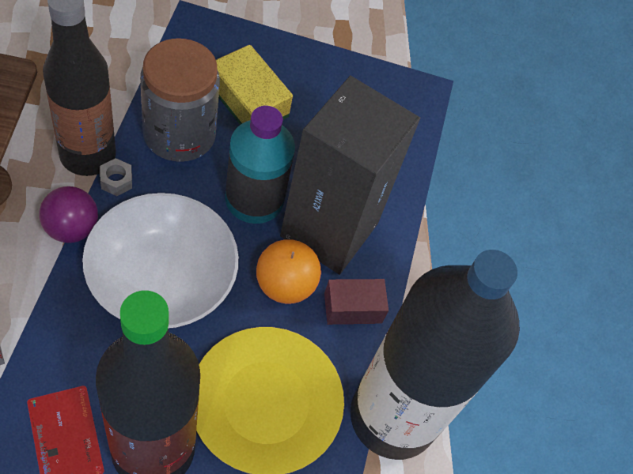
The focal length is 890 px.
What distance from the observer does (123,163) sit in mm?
936

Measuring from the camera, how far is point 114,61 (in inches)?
40.25

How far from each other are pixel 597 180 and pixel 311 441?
61.73 inches

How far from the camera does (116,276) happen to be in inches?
34.74

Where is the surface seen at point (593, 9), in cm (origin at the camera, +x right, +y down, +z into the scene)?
(77.8, -63.8, 248.2)

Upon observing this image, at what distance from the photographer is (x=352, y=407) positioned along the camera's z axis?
84.5 centimetres

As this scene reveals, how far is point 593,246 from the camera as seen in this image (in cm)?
208.9

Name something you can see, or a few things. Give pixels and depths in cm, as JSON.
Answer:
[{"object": "ball", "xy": [68, 214], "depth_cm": 85.7}, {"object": "bottle", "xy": [437, 355], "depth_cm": 63.5}, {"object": "nut", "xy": [112, 169], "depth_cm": 94.0}, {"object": "sponge", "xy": [250, 84], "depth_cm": 98.2}]

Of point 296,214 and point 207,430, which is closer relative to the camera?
point 207,430

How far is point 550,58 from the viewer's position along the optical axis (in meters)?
2.367

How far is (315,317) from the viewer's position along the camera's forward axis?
0.899 metres

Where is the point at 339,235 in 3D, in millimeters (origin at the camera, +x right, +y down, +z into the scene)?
(23, -1, 868)

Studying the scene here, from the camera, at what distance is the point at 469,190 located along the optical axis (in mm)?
2117

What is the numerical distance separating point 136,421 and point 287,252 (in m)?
0.280

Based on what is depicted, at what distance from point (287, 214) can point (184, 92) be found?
158 millimetres

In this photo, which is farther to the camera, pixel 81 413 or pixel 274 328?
pixel 274 328

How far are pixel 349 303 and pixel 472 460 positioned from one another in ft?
3.387

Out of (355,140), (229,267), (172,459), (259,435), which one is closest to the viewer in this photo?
(172,459)
